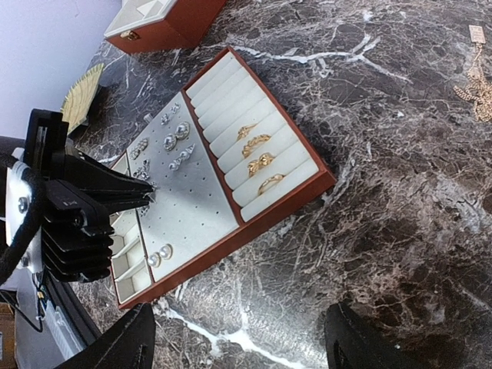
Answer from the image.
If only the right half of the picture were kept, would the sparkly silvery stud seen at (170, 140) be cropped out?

yes

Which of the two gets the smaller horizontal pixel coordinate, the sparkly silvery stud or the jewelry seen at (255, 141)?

the sparkly silvery stud

